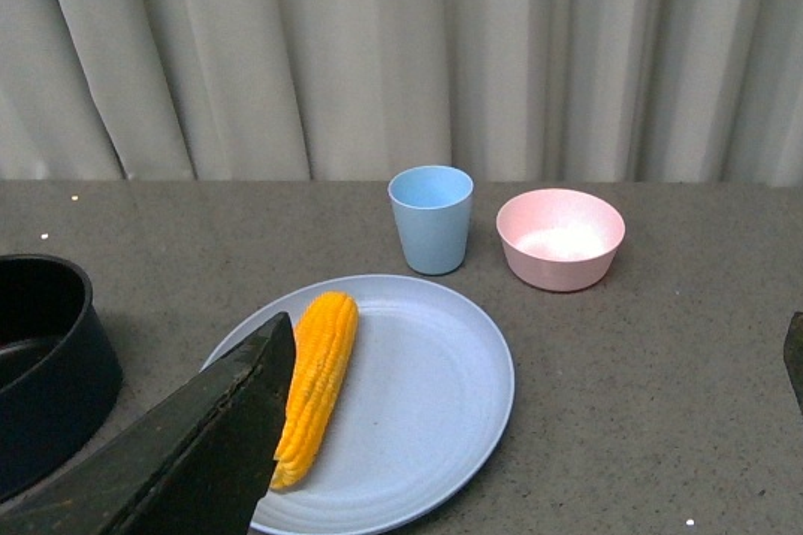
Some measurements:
<question>To point my fingers straight at the plate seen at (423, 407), up or down in my image?</question>
<answer>Down.</answer>
<question>how far forward must the claw go to be level with the plate</question>
<answer>21.4 centimetres.</answer>
<question>right shift needed to reach the plate?</question>
<answer>No.</answer>
